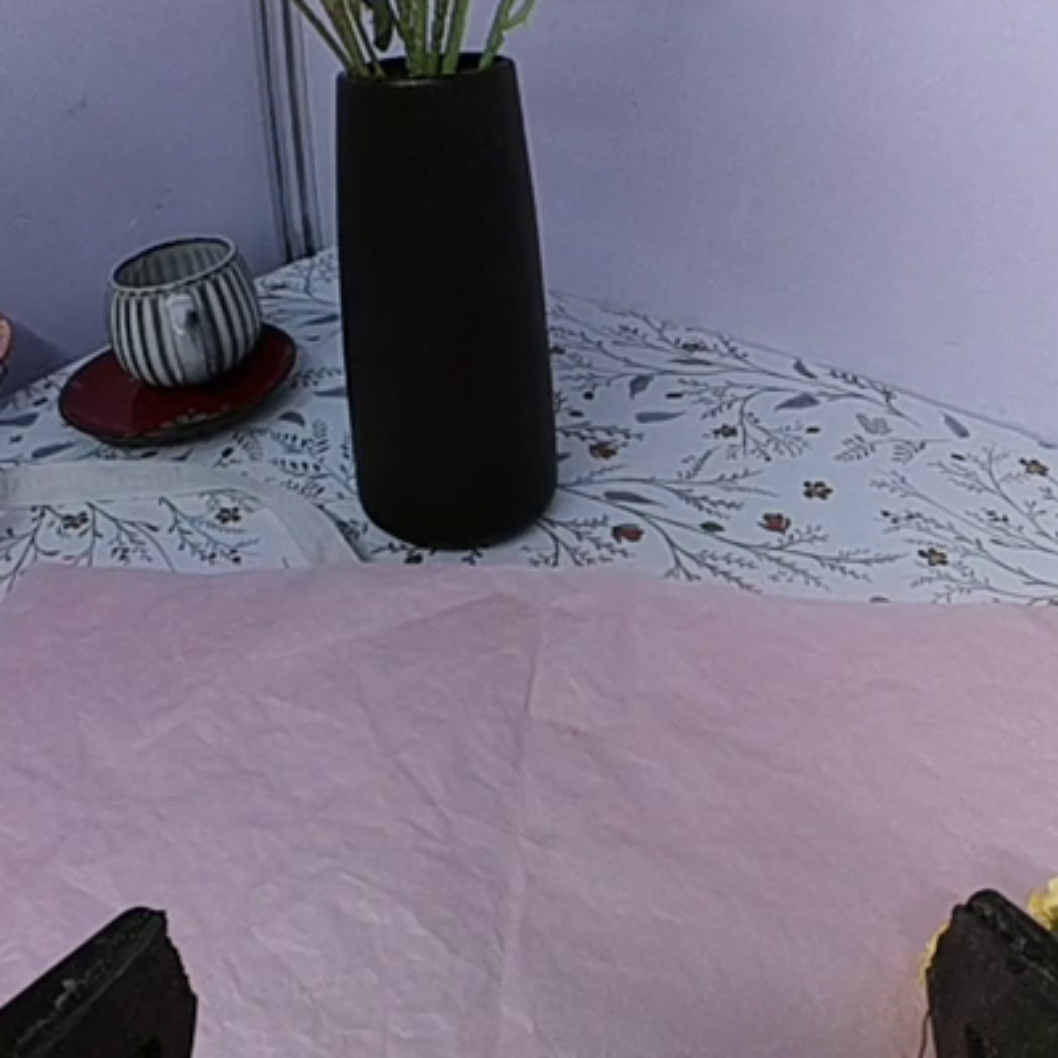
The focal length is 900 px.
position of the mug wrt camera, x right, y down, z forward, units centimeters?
(-21.3, -12.0, 48.6)
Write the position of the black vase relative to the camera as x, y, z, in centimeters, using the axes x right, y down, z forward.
(-4.2, -8.7, 34.6)
